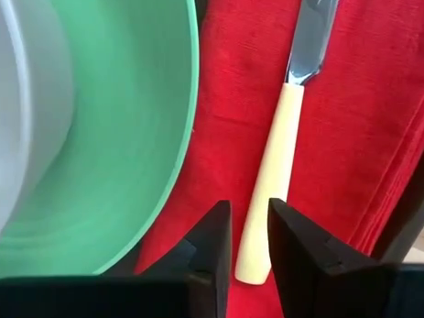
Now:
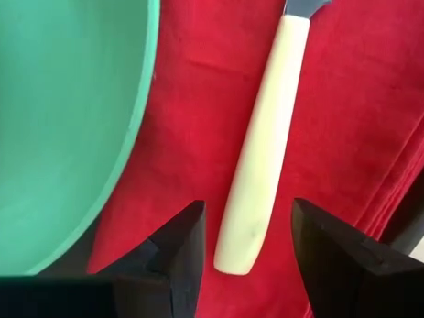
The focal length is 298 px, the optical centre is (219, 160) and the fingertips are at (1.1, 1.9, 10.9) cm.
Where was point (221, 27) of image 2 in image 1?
[239, 92]
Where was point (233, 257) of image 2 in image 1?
[250, 269]
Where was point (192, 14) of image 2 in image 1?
[219, 83]
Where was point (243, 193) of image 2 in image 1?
[257, 215]
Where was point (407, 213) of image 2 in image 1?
[392, 232]
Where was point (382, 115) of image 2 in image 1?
[363, 155]
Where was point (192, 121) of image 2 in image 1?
[219, 160]
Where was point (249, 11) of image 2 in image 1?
[260, 80]
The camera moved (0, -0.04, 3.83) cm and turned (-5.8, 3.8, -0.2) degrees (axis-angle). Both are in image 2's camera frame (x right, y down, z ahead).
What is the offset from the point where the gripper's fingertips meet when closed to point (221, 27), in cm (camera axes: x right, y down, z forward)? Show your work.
In image 1: (239, 92)
Lens distortion: small
Corrected for the turn = (239, 92) rotated by (5.8, -3.8, 0.2) degrees = (220, 60)
Parallax in y = 60 - 27 = 33 px
Pixels from centre = 60 - 160 = -100 px
Depth = (focal length * move down - pixels from centre * move ahead) / parallax = (298 * (-0.04) - (-100) * 3.83) / 33 = (-11.92 - (-383)) / 33 = 371.08 / 33 = 11.2 cm
Right of the camera = (x - centre x) * depth / focal length = (221 - 219) * 11.2 / 298 = 0.1 cm
Down from the camera = (y - centre y) * depth / focal length = (27 - 160) * 11.2 / 298 = -5.0 cm
Offset = (right, down, depth) - fingertips = (0.1, -5.0, 11.2) - (1.1, 1.9, 10.9) = (-1.0, -6.9, 0.3) cm
Between the fingers? no
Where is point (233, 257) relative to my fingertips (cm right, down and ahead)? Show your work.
In image 1: (250, 269)
Lens distortion: small
Corrected for the turn = (250, 269) rotated by (5.8, -3.8, 0.2) degrees = (229, 236)
Parallax in y = 236 - 257 = -21 px
Pixels from centre = 236 - 160 = 76 px
Depth = (focal length * move down - pixels from centre * move ahead) / parallax = (298 * (-0.04) - 76 * 3.83) / (-21) = (-11.92 - 291.08) / (-21) = -303 / (-21) = 14.4 cm
Right of the camera = (x - centre x) * depth / focal length = (233 - 219) * 14.4 / 298 = 0.7 cm
Down from the camera = (y - centre y) * depth / focal length = (257 - 160) * 14.4 / 298 = 4.7 cm
Offset = (right, down, depth) - fingertips = (0.7, 4.7, 14.4) - (1.1, 1.9, 10.9) = (-0.4, 2.8, 3.5) cm
Between the fingers? no
